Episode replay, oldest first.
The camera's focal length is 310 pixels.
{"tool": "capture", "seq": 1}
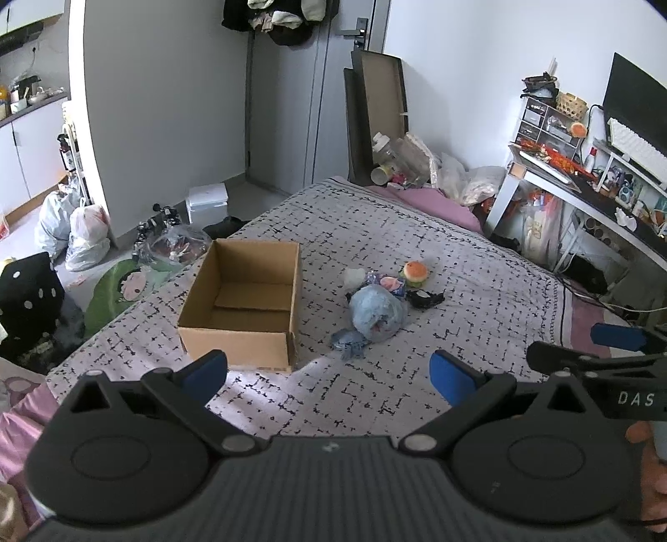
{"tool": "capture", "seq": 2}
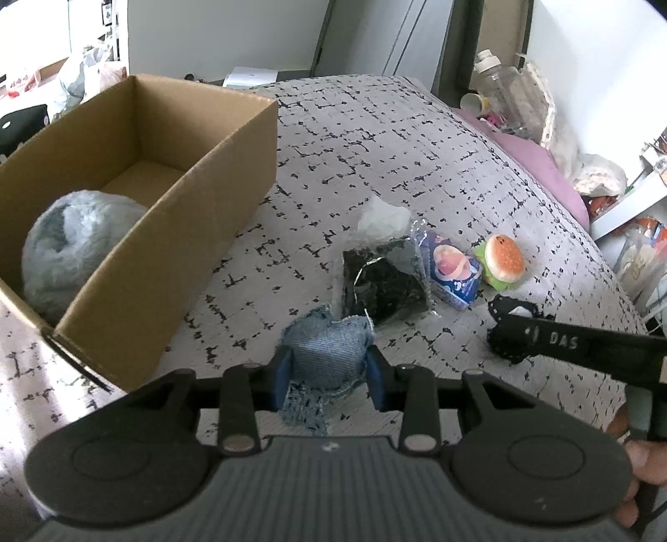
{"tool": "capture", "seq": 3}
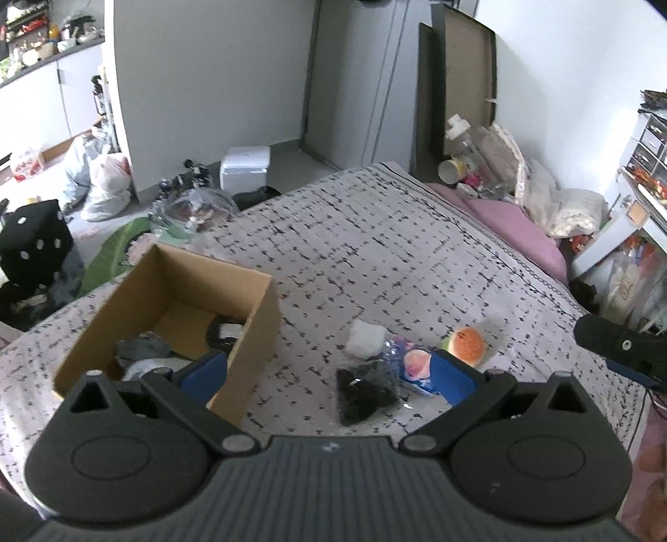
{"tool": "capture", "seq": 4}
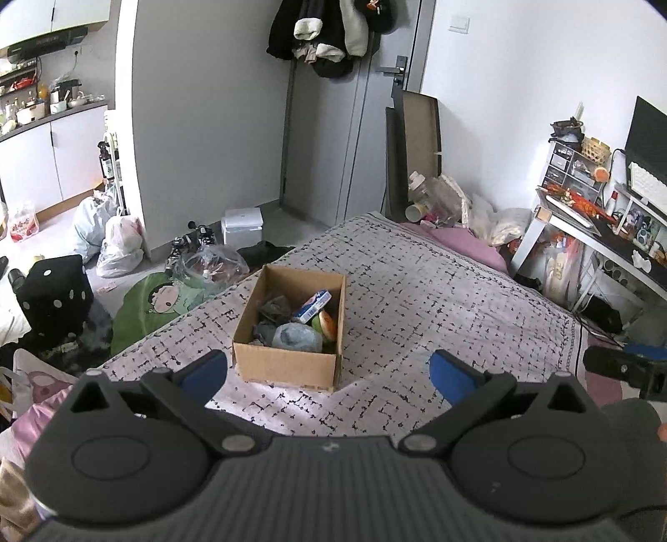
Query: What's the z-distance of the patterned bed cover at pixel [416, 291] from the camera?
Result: 67.7 cm
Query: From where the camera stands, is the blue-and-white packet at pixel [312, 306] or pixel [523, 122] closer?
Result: the blue-and-white packet at pixel [312, 306]
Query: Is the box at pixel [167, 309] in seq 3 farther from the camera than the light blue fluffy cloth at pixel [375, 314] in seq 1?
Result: no
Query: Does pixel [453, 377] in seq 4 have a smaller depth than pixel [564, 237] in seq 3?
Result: yes
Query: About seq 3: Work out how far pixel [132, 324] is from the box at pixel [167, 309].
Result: 6.3 cm
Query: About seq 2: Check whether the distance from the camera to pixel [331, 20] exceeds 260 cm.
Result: no
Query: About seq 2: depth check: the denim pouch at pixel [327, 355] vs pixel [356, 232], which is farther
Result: pixel [356, 232]
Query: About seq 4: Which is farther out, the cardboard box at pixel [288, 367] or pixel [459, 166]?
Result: pixel [459, 166]
